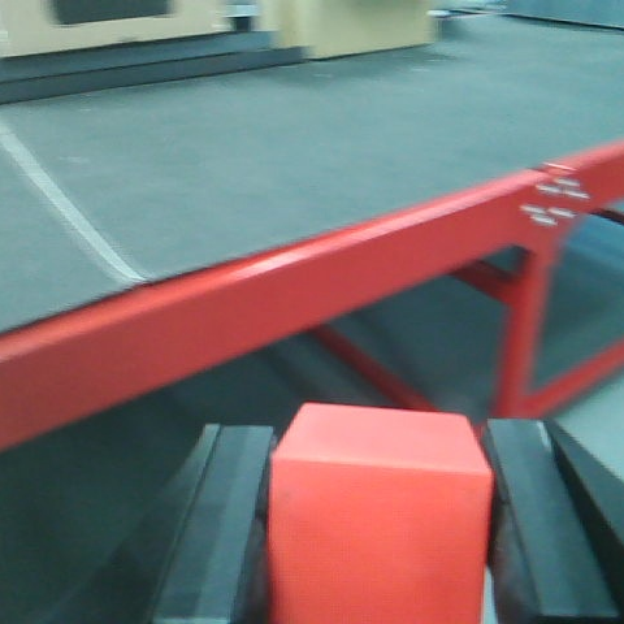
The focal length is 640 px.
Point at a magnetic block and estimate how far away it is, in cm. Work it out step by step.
Location: (378, 533)
Endpoints: (268, 512), (489, 520)
Span in the image = √((489 − 268)² + (520 − 512)²) = 221 px
True span ≈ 3.4 cm
Distance from the camera = focal length × true span / span in the image = 640 × 3.4 / 221 = 9.8 cm
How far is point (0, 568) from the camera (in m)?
1.067
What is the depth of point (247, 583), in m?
0.082
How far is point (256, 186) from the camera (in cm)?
90.3
